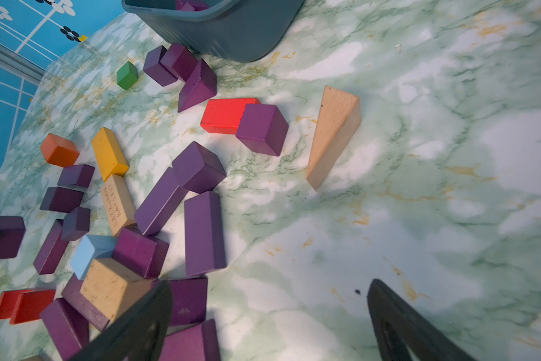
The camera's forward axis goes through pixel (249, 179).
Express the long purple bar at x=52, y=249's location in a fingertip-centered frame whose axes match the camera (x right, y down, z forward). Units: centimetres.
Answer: (-26.1, 3.4, 15.3)
